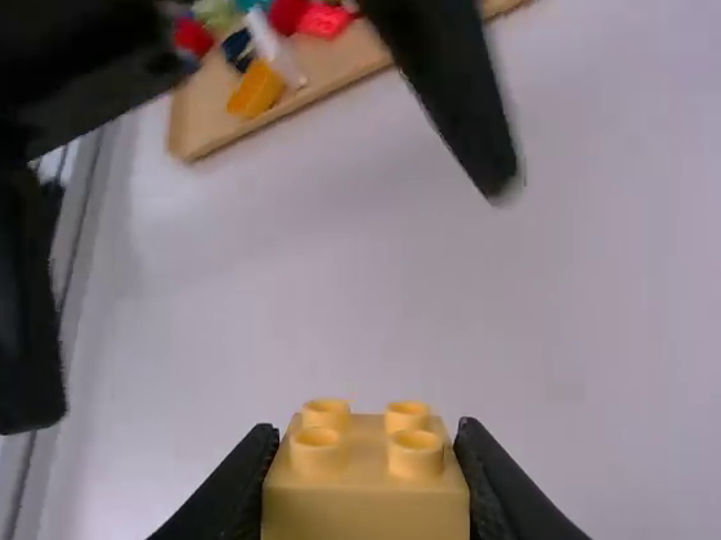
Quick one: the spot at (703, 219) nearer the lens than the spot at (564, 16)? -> Yes.
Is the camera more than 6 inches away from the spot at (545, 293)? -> Yes.
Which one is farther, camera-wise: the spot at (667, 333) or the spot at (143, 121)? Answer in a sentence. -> The spot at (143, 121) is more distant.
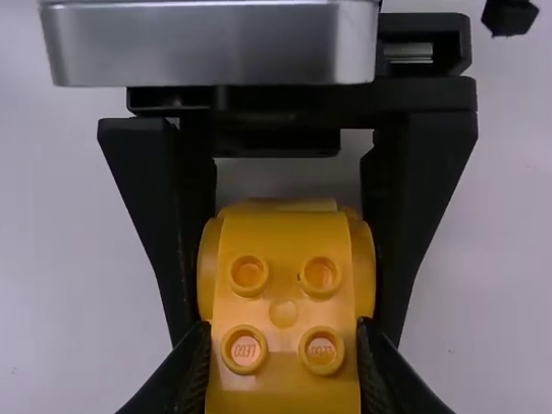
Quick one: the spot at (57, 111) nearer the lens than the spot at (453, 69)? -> No.
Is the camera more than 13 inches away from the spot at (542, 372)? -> No.
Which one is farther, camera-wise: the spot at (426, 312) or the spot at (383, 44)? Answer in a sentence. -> The spot at (426, 312) is more distant.
